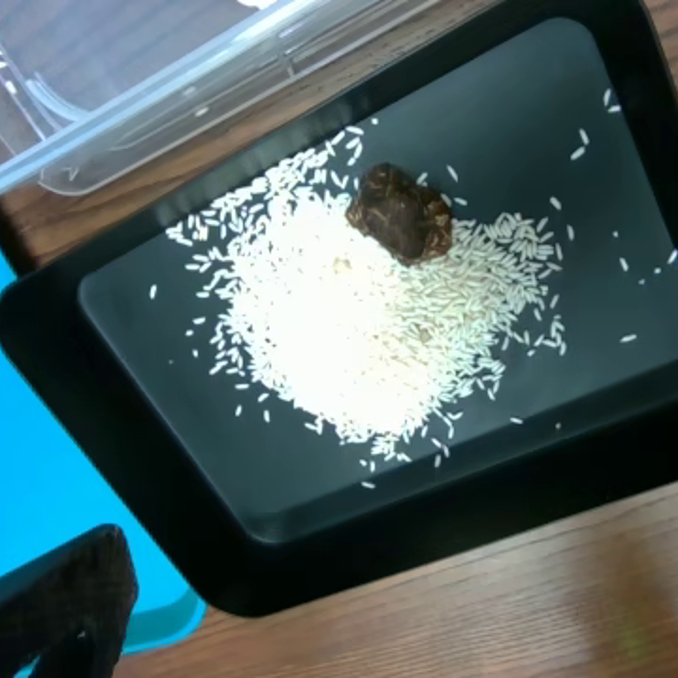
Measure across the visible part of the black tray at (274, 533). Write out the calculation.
Real size ≈ 19.5 cm
Edges: (303, 118), (453, 552)
Size in pixels = √((453 - 303)² + (552 - 118)²) = 459 px
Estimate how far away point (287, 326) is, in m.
0.275
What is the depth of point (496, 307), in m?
0.262
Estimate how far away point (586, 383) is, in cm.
27.3
